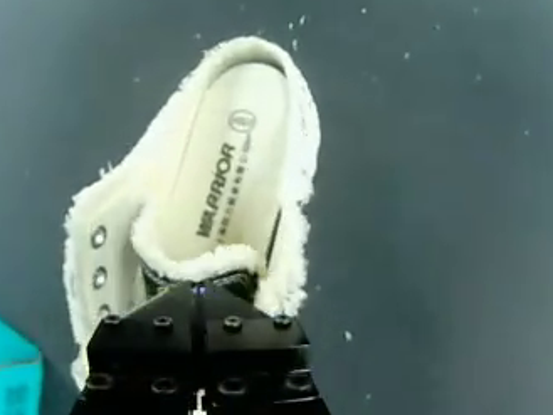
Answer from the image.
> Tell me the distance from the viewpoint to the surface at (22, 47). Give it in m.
The depth of the surface at (22, 47) is 0.266 metres.
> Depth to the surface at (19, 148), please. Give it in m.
The camera is separated from the surface at (19, 148) by 0.246 metres.
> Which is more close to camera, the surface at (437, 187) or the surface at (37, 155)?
Comparing the surface at (437, 187) and the surface at (37, 155), the smaller distance from the camera belongs to the surface at (437, 187).
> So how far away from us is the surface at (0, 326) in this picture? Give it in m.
The surface at (0, 326) is at a depth of 0.217 metres.
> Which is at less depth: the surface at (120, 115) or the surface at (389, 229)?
Of the surface at (120, 115) and the surface at (389, 229), the camera is closer to the surface at (389, 229).
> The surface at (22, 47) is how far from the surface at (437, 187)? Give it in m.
Measured in 3D, the distance from the surface at (437, 187) to the surface at (22, 47) is 0.387 metres.
